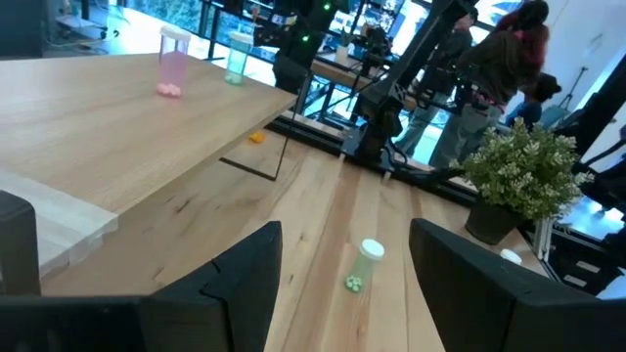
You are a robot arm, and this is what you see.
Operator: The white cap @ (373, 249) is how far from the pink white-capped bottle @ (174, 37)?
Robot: Around 285 millimetres
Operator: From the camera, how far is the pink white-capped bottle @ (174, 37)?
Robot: Around 277 millimetres
